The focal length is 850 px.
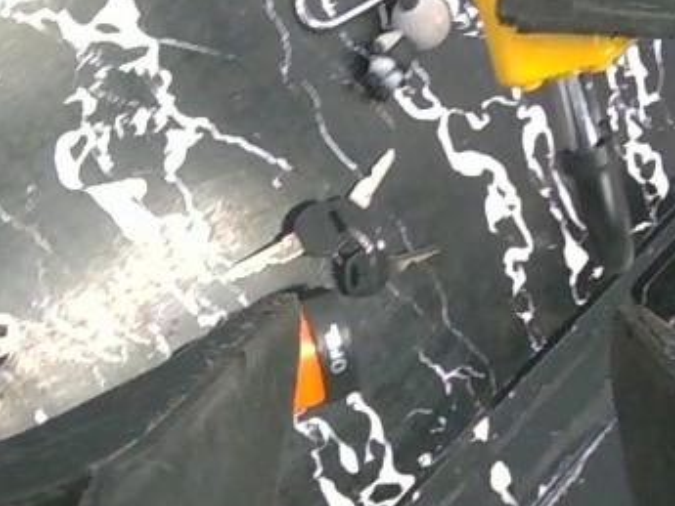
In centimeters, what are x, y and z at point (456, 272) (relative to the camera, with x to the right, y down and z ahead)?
(5.9, 0.9, 40.8)

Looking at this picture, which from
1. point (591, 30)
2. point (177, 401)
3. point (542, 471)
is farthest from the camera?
point (542, 471)

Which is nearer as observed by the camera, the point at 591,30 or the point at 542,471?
the point at 591,30

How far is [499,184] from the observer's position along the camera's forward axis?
0.418 meters

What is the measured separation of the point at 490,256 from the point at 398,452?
0.104 meters

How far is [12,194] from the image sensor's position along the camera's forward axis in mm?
312

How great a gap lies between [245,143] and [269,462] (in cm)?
23.7

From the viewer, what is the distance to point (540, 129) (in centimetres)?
43.1

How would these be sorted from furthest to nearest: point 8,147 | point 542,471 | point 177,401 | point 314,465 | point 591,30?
point 542,471 > point 314,465 > point 8,147 > point 591,30 > point 177,401

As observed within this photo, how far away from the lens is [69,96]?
0.319 metres

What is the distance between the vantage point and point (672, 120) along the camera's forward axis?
482 mm

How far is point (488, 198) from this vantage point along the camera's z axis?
0.415 metres

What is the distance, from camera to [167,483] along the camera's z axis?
0.284ft

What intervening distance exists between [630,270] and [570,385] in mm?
77

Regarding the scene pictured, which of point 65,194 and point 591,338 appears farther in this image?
point 591,338

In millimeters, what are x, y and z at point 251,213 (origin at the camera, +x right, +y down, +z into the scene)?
(-33, -16, 355)

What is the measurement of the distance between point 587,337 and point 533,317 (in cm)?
4.5

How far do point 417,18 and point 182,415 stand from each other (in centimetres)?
30.1

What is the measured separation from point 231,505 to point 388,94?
0.292m

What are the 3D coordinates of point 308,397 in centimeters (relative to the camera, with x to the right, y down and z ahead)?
(-1.0, 5.8, 35.0)

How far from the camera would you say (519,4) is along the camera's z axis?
126 millimetres

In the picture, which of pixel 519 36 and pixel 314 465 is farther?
pixel 314 465

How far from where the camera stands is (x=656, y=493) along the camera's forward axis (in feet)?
0.350
